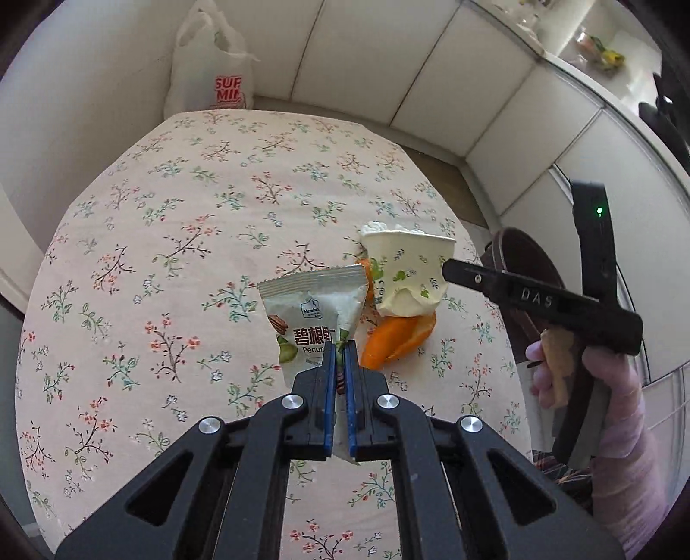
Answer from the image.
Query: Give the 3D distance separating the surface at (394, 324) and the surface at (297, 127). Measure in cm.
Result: 36.6
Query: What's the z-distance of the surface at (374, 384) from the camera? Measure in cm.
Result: 8.6
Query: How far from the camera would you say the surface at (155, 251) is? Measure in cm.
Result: 21.9
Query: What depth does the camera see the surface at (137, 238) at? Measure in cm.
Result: 21.7
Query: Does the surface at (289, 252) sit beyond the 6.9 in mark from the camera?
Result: yep
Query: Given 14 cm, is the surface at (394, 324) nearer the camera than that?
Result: nope
